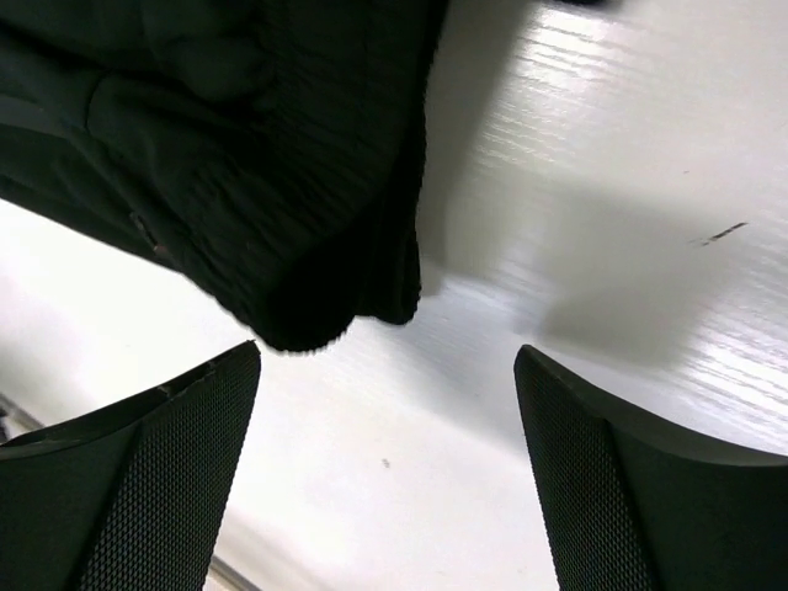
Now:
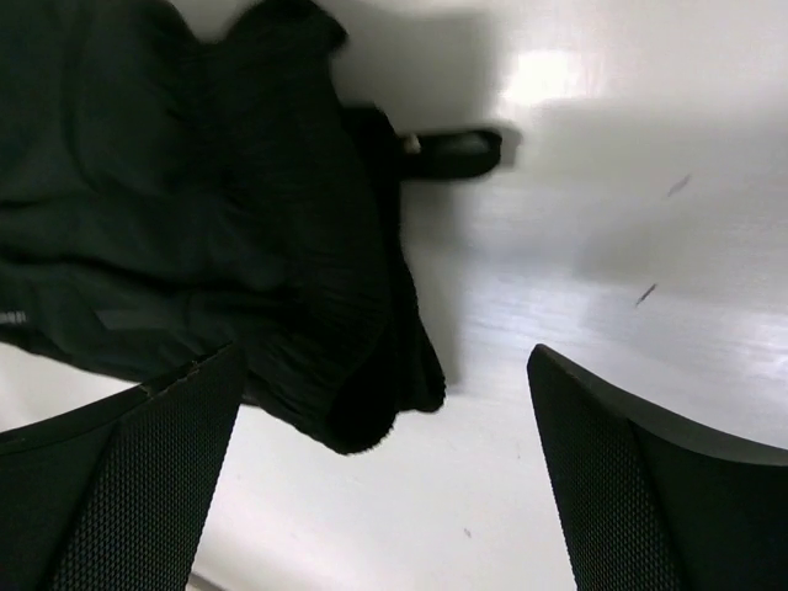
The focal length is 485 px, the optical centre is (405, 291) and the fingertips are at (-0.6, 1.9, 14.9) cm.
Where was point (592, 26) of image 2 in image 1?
out of view
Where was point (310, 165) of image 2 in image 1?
out of view
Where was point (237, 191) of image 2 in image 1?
out of view
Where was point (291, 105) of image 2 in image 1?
out of view
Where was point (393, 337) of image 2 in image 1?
[381, 205]
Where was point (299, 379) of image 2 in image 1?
[238, 233]
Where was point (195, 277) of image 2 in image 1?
[113, 59]
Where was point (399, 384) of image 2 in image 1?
[369, 275]
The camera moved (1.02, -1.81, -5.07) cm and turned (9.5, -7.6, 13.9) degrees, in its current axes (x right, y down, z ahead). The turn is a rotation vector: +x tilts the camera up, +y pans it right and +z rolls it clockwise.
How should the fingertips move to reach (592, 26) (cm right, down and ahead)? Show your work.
Same point in image 1: out of view, so can't triangulate
Depth by eye ~ 13.5 cm
Right of the camera ~ 5.3 cm
Down from the camera ~ -7.5 cm
From the fingertips = (right, down, depth) - fingertips = (5.3, -7.5, 13.5) - (-0.6, 1.9, 14.9) = (5.9, -9.4, -1.4) cm
Between the fingers? no
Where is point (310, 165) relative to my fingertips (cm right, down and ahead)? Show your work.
Same point in image 1: out of view, so can't triangulate
Depth by eye ~ 15.2 cm
Right of the camera = (x - centre x) * depth / focal length = (310 - 405) * 15.2 / 485 = -3.0 cm
Down from the camera = (y - centre y) * depth / focal length = (165 - 291) * 15.2 / 485 = -3.9 cm
From the fingertips = (right, down, depth) - fingertips = (-3.0, -3.9, 15.2) - (-0.6, 1.9, 14.9) = (-2.4, -5.8, 0.3) cm
Between the fingers? no
